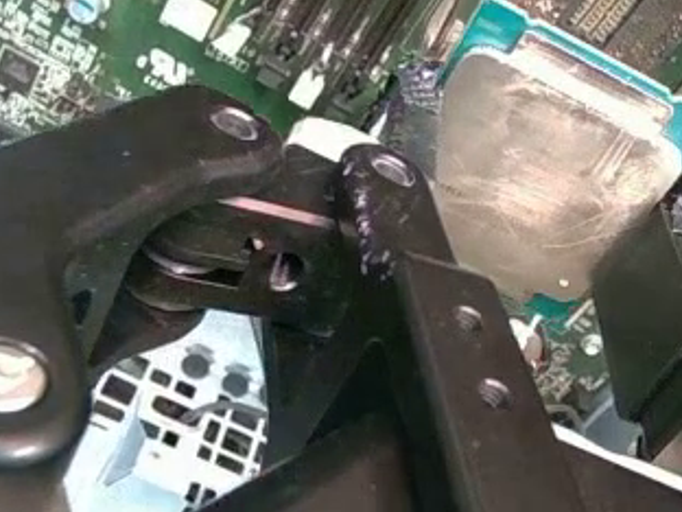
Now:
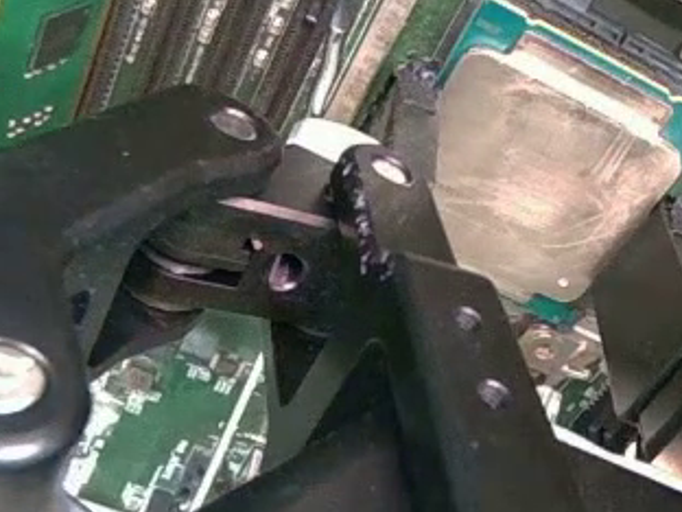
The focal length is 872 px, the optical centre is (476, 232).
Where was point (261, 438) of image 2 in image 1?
hidden
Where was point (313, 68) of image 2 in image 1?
out of view
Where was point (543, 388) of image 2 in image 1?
hidden
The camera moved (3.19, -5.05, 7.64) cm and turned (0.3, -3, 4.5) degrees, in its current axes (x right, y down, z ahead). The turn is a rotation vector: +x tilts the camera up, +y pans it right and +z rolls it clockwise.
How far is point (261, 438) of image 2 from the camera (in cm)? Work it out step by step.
In image 1: hidden, so can't triangulate
Depth by eye ≈ 20.7 cm
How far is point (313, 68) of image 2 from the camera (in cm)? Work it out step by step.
In image 1: out of view, so can't triangulate
Depth by eye ≈ 15.1 cm
